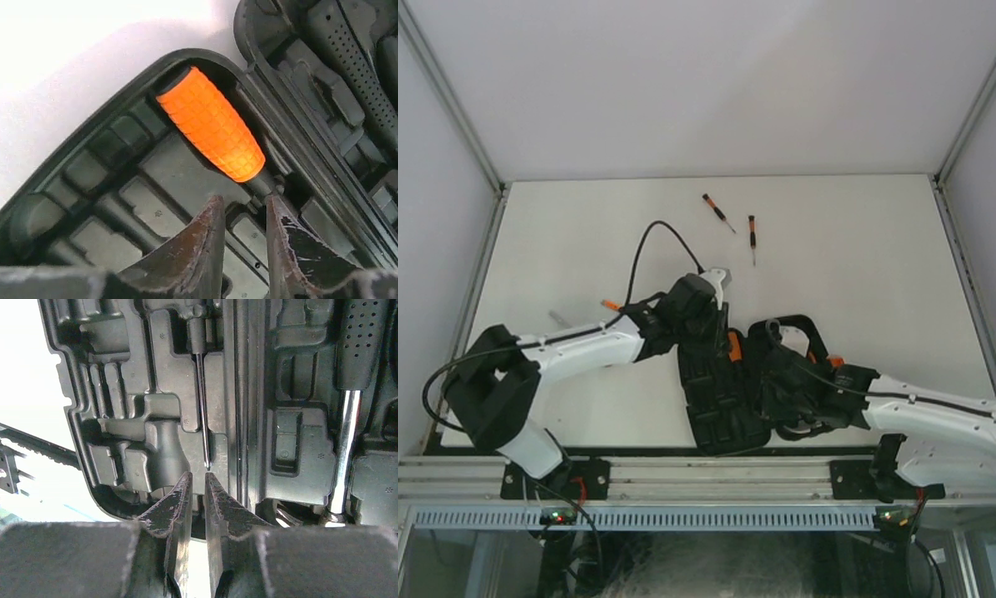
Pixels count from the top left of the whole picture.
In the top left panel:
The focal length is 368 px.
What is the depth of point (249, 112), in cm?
18.8
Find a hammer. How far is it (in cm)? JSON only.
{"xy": [358, 66], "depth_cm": 21.5}
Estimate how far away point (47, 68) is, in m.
0.172
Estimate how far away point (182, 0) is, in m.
0.190
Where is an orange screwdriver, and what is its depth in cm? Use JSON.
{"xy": [210, 123], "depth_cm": 17.5}
